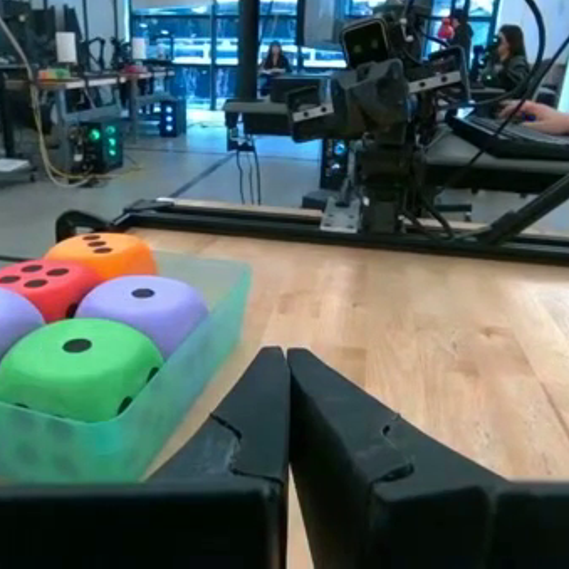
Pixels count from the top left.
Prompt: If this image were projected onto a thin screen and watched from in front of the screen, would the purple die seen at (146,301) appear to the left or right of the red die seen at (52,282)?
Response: right

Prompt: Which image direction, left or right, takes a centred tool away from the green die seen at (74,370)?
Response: right

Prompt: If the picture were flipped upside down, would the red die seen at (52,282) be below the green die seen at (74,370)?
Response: yes

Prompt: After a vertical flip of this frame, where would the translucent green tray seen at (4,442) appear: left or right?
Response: left

